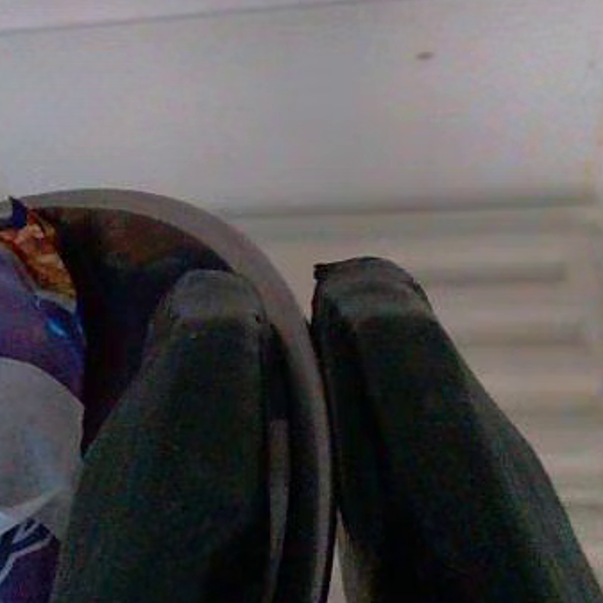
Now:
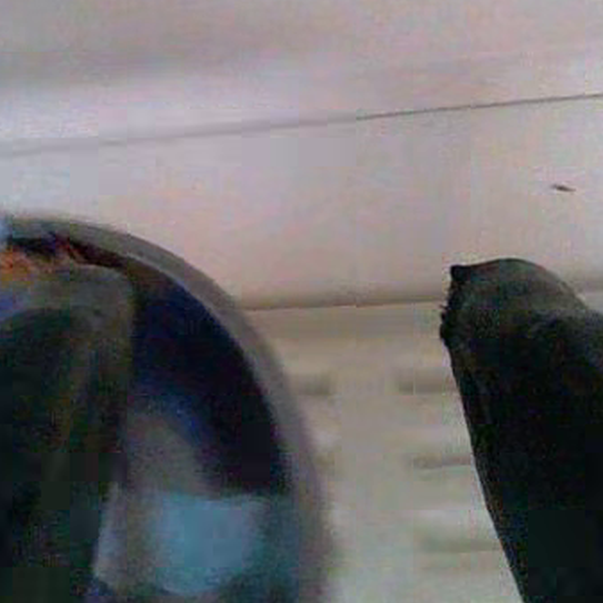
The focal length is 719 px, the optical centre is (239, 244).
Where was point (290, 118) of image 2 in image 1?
[221, 20]
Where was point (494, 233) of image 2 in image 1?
[418, 143]
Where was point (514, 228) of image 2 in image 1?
[436, 138]
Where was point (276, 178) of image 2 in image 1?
[215, 80]
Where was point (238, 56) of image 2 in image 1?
out of view
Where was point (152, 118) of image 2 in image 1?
[102, 18]
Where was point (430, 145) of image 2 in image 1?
[348, 50]
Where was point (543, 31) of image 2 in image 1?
out of view
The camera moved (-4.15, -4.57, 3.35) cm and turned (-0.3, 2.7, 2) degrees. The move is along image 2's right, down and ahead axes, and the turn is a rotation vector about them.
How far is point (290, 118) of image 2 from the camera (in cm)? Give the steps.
Match in image 1: (221, 20)
Lens distortion: small
With the camera's turn undone = (221, 20) rotated by (0.3, -2.7, -2) degrees = (179, 17)
Shift in x = 179 - 290 = -111 px
Pixels from centre = 179 - 239 = -60 px
Depth = (focal length * move right - pixels from centre * move ahead) / shift = (719 * (-4.15) - (-60) * 3.35) / (-111) = (-2983.85 - (-201)) / (-111) = -2782.85 / (-111) = 25.1 cm
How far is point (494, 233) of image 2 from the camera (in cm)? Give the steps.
Match in image 1: (418, 143)
Lens distortion: small
With the camera's turn undone = (418, 143) rotated by (0.3, -2.7, -2) degrees = (379, 135)
Shift in x = 379 - 494 = -115 px
Pixels from centre = 379 - 239 = 140 px
Depth = (focal length * move right - pixels from centre * move ahead) / shift = (719 * (-4.15) - 140 * 3.35) / (-115) = (-2983.85 - 469) / (-115) = -3452.85 / (-115) = 30.0 cm
